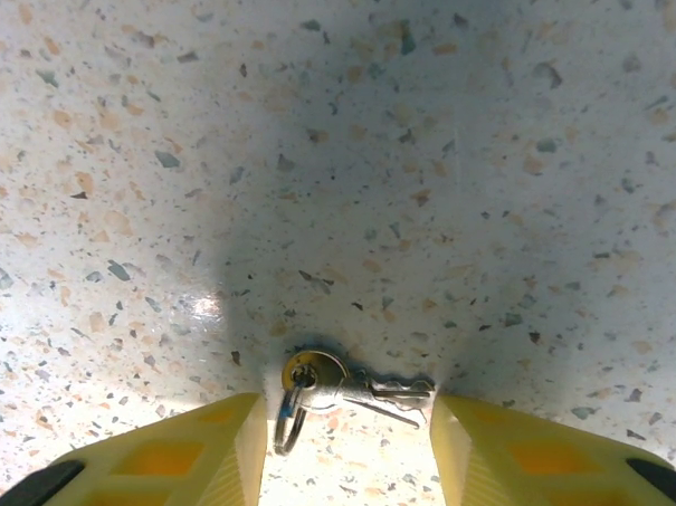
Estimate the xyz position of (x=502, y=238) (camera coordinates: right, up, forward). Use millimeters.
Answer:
(28, 3, 75)

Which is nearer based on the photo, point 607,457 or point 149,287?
point 607,457

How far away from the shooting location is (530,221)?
73mm

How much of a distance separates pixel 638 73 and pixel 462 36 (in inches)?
1.04

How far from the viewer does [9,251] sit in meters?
0.090

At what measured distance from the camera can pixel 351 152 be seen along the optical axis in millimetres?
73

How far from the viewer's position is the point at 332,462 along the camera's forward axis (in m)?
0.101

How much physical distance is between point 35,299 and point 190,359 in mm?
36

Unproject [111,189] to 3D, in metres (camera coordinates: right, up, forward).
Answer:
(-0.042, 0.012, 0.081)

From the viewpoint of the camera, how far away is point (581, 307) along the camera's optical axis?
0.256 feet

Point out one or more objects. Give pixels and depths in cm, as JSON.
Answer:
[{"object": "key", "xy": [371, 392], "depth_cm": 9.1}, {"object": "speckled table", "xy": [455, 148], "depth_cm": 7.0}]

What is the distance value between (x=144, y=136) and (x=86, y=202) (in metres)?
0.019

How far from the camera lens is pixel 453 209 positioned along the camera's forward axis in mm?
74

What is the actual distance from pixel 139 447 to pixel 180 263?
0.033m

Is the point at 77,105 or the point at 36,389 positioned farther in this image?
the point at 36,389

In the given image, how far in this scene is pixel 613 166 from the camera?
0.068 metres

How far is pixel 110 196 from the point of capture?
82 millimetres
